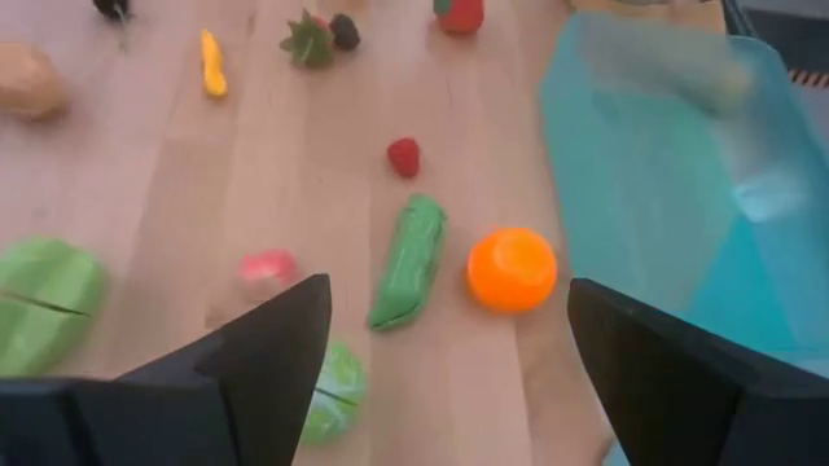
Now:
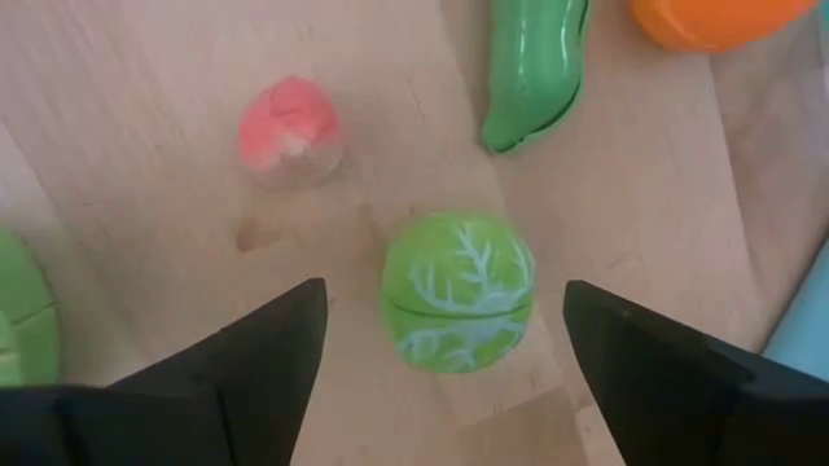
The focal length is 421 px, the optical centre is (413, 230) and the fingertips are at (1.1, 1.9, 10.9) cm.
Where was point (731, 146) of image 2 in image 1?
[525, 380]
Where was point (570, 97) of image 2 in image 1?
[413, 305]
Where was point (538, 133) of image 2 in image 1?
[393, 321]
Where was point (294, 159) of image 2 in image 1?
[264, 279]
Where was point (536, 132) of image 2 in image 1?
[393, 320]
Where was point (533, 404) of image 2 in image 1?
out of view
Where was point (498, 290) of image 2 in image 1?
[332, 379]
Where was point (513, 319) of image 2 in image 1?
[338, 405]
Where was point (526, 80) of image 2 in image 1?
[393, 288]
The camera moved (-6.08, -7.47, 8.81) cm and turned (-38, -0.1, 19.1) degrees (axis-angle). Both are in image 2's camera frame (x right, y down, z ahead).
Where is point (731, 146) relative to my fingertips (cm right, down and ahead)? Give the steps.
In image 1: (525, 380)
Lens distortion: small
With the camera's turn undone = (525, 380) rotated by (38, 0.1, -19.1) degrees = (523, 48)
Shift in x = 523 - 731 = -208 px
Pixels from centre = 523 - 413 = 110 px
Depth = (focal length · move right - pixels from centre · move ahead) / shift = (421 · (-6.08) - 110 · 8.81) / (-208) = (-2559.68 - 969.1) / (-208) = -3528.78 / (-208) = 17.0 cm
Right of the camera ≈ 13.0 cm
Down from the camera ≈ -3.4 cm
Offset = (right, down, depth) - fingertips = (13.0, -3.4, 17.0) - (1.1, 1.9, 10.9) = (11.9, -5.3, 6.1) cm
Would closing now pinch that exact spot? no
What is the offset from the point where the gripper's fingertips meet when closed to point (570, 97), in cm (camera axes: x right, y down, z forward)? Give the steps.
In image 1: (413, 305)
Lens distortion: small
With the camera's turn undone = (413, 305) rotated by (38, 0.1, -19.1) degrees = (390, 8)
Shift in x = 390 - 570 = -180 px
Pixels from centre = 390 - 413 = -23 px
Depth = (focal length · move right - pixels from centre · move ahead) / shift = (421 · (-6.08) - (-23) · 8.81) / (-180) = (-2559.68 - (-202.63)) / (-180) = -2357.05 / (-180) = 13.1 cm
Right of the camera = (x - centre x) · depth / focal length = (570 - 413) · 13.1 / 421 = 4.9 cm
Down from the camera = (y - centre y) · depth / focal length = (97 - 230) · 13.1 / 421 = -4.1 cm
Offset = (right, down, depth) - fingertips = (4.9, -4.1, 13.1) - (1.1, 1.9, 10.9) = (3.8, -6.0, 2.2) cm
Would closing now pinch that exact spot? no
